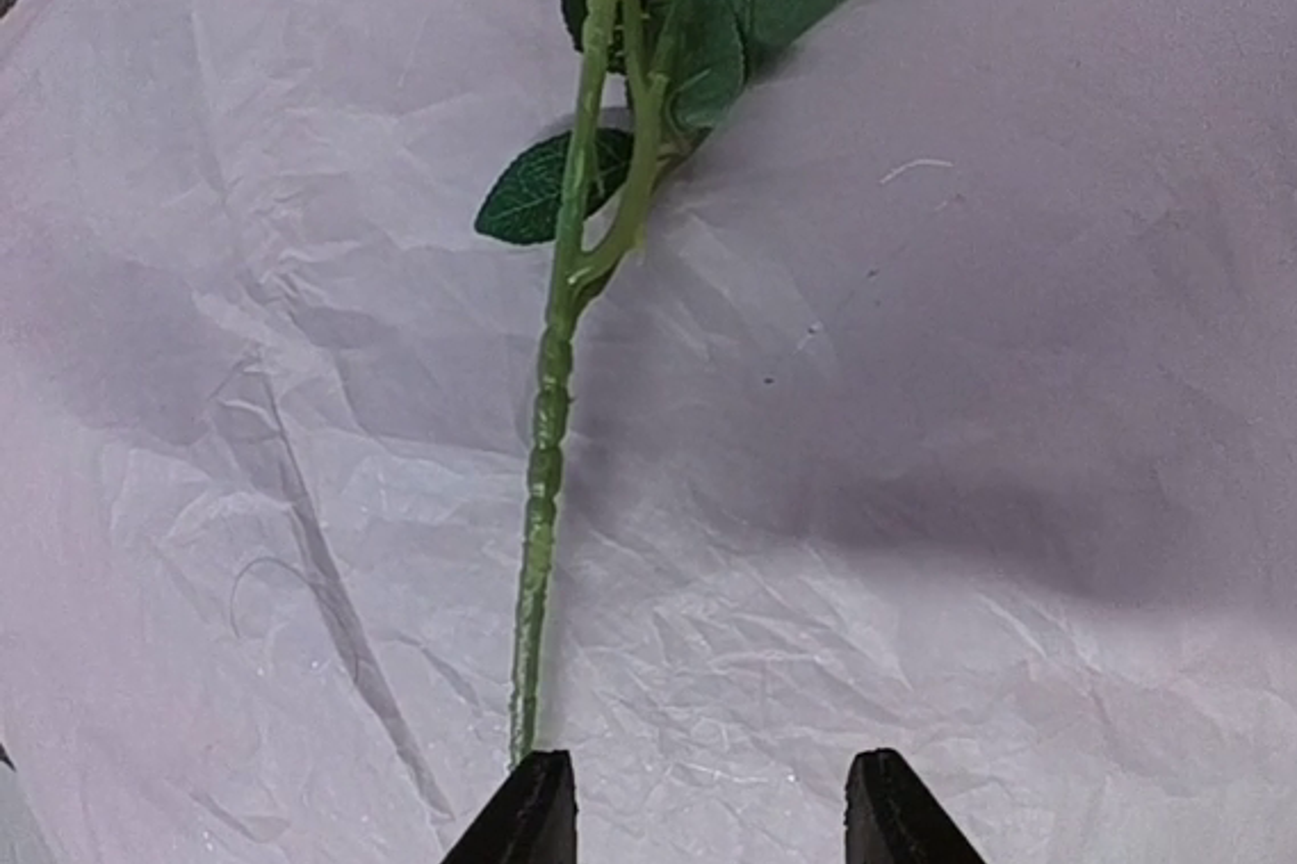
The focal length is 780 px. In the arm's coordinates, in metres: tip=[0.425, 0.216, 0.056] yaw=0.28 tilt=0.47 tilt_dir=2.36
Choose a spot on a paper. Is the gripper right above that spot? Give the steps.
Paper: at (1026, 413)
Where the gripper would land: (767, 674)
Gap right in the picture ≈ 0.043 m
Gap up in the picture ≈ 0.046 m
Picture right, in the arm's axes = (cos(yaw), sin(yaw)) = (cos(0.28), sin(0.28)) = (0.961, 0.276)
Picture up, in the arm's axes = (-sin(yaw), cos(yaw)) = (-0.276, 0.961)
Move = gap right × picture right + gap up × picture up = 0.043 × (0.961, 0.276) + 0.046 × (-0.276, 0.961) = (0.029, 0.056) m
New position = tip + move = (0.425, 0.216) + (0.029, 0.056) = (0.454, 0.272) m
Length of the move = √(0.029² + 0.056²) = 0.063 m
Lined up (within 0.02 m)? 0.063 ≥ 0.02, so no
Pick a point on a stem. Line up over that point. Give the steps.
Stem: at (548, 436)
Where the gripper would land: (767, 674)
Gap right in the picture ≈ -0.038 m
Gap up in the picture ≈ 0.042 m
Picture right, in the arm's axes = (cos(yaw), sin(yaw)) = (cos(0.28), sin(0.28)) = (0.961, 0.276)
Picture up, in the arm's axes = (-sin(yaw), cos(yaw)) = (-0.276, 0.961)
Move = gap right × picture right + gap up × picture up = -0.038 × (0.961, 0.276) + 0.042 × (-0.276, 0.961) = (-0.048, 0.030) m
New position = tip + move = (0.425, 0.216) + (-0.048, 0.030) = (0.377, 0.246) m
Length of the move = √((-0.048)² + 0.030²) = 0.057 m
Lined up already (within 0.02 m)? 0.057 ≥ 0.02, so no
